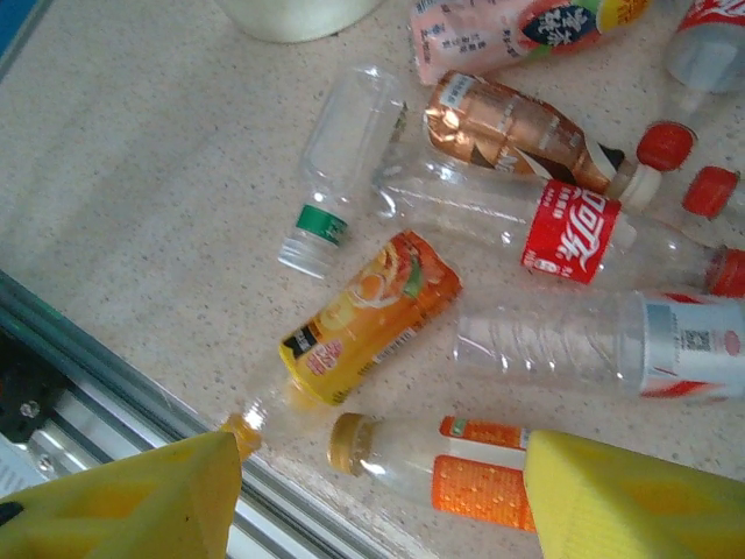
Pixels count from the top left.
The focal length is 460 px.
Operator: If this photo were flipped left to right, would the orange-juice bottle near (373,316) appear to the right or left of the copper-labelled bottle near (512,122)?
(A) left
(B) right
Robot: B
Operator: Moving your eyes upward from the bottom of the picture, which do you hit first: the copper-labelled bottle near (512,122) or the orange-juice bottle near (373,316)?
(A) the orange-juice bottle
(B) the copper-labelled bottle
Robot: A
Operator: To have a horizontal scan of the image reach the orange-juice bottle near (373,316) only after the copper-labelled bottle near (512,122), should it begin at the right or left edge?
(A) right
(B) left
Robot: A
